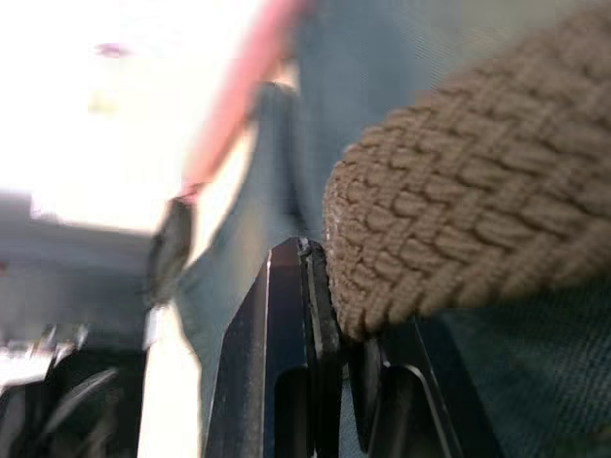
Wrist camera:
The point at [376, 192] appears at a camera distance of 0.06m.
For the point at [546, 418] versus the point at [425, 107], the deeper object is the point at [546, 418].
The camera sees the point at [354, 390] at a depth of 0.07m.
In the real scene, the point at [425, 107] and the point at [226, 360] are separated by 0.05m, point to point.
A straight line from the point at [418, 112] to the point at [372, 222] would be 0.02m long.
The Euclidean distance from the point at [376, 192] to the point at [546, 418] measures 0.07m.
